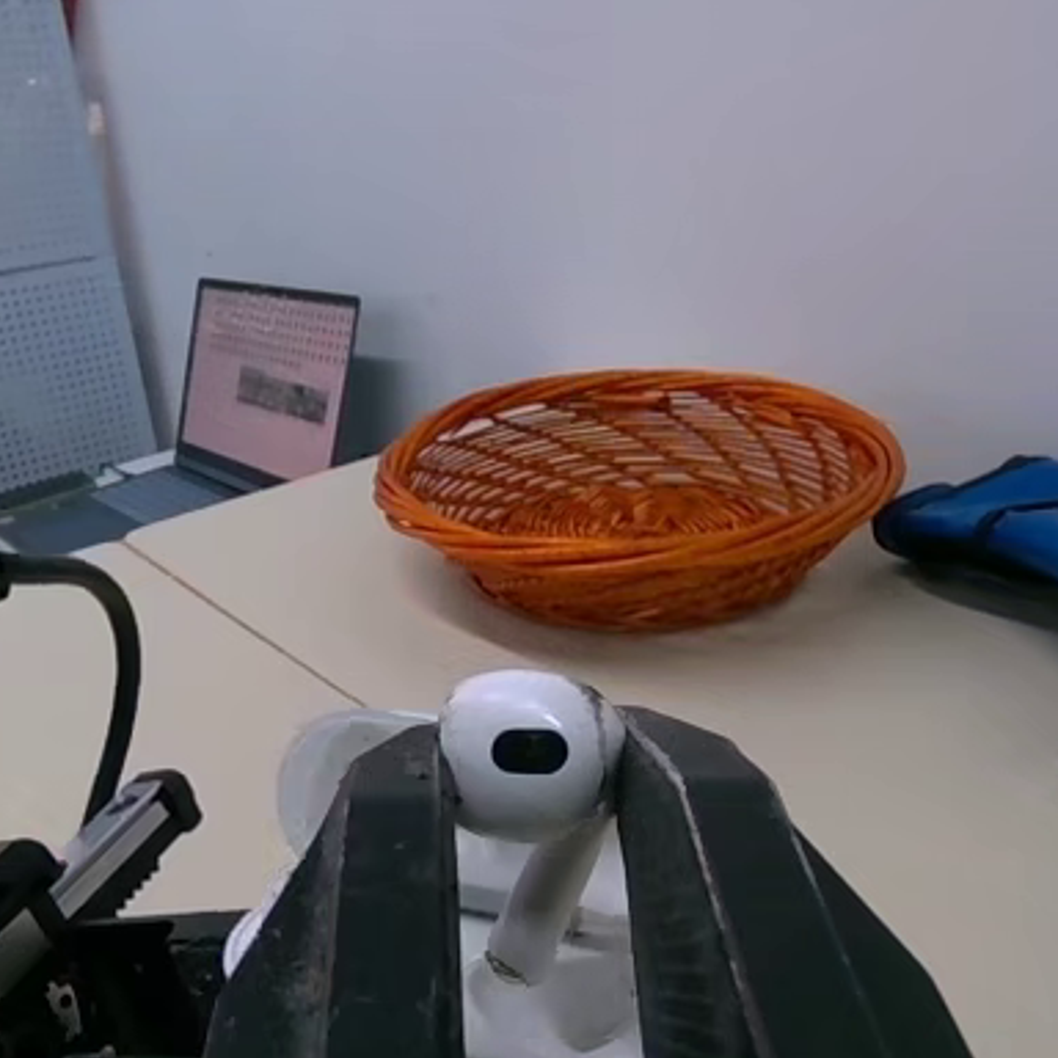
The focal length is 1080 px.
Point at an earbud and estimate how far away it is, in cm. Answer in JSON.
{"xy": [527, 737], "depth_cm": 9.5}
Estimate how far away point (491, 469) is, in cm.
75.9
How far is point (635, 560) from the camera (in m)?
0.54
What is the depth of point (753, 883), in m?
0.07
